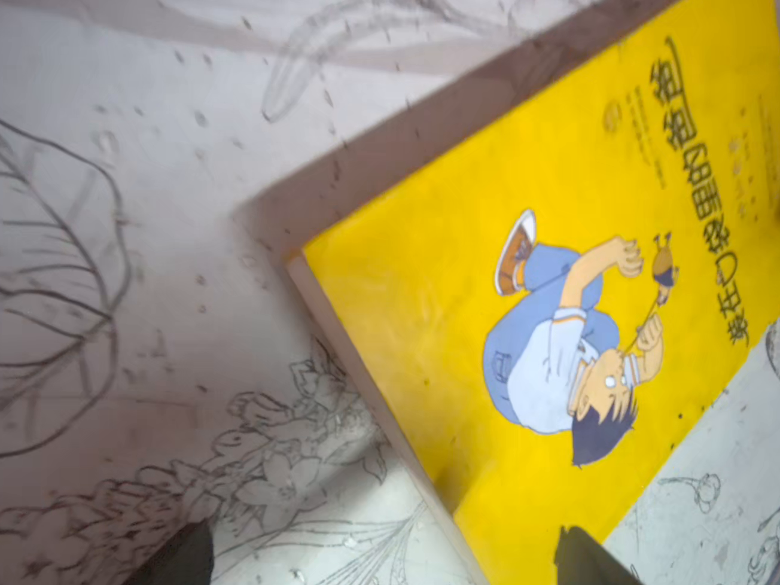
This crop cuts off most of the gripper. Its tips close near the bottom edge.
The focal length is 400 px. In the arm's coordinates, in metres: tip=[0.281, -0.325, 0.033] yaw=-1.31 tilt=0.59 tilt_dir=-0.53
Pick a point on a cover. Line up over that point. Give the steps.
Cover: pixel (576, 293)
Where the gripper would land: (341, 503)
Offset right in the image ~ 0.071 m
Offset up in the image ~ 0.057 m
Image right, in the arm's axes = (cos(yaw), sin(yaw)) = (cos(-1.31), sin(-1.31)) = (0.258, -0.966)
Image up, in the arm's axes = (-sin(yaw), cos(yaw)) = (0.966, 0.258)
Move = offset right * image right + offset up * image up = 0.071 * (0.258, -0.966) + 0.057 * (0.966, 0.258) = (0.073, -0.054) m
New position = tip + move = (0.281, -0.325) + (0.073, -0.054) = (0.354, -0.379) m
Distance to move = sqrt(0.073**2 + (-0.054)**2) = 0.091 m
Lined up before the move (within 0.02 m)? 0.091 >= 0.02, so no
